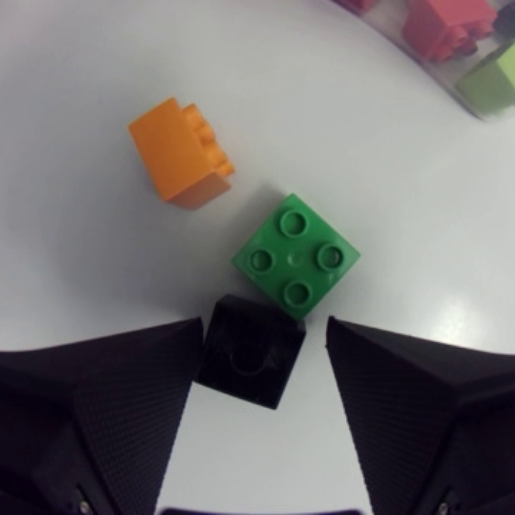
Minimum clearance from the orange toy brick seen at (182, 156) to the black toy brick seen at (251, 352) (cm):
3.3
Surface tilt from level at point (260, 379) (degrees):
1
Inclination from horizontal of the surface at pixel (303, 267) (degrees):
4
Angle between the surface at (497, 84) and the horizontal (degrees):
89
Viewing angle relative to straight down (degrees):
7
